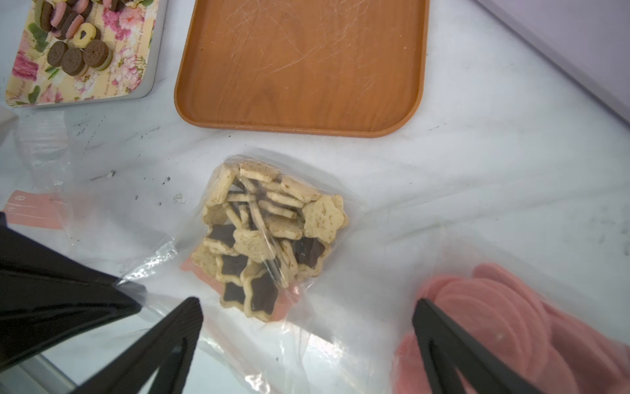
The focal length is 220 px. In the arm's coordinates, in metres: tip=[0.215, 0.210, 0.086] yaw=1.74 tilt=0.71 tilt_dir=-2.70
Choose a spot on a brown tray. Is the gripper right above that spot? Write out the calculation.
Brown tray: pixel (304, 68)
Going straight down, the gripper lands at: (331, 283)
Gap right in the picture ≈ -0.021 m
Gap up in the picture ≈ 0.171 m
Picture right, in the arm's axes = (cos(yaw), sin(yaw)) = (cos(1.74), sin(1.74)) = (-0.168, 0.986)
Picture up, in the arm's axes = (-sin(yaw), cos(yaw)) = (-0.986, -0.168)
Move = gap right × picture right + gap up × picture up = -0.021 × (-0.168, 0.986) + 0.171 × (-0.986, -0.168) = (-0.165, -0.049) m
Target = tip + move = (0.215, 0.210) + (-0.165, -0.049) = (0.050, 0.161) m
Length of the move = √((-0.165)² + (-0.049)²) = 0.172 m
Lined up (within 0.02 m)? 0.172 ≥ 0.02, so no
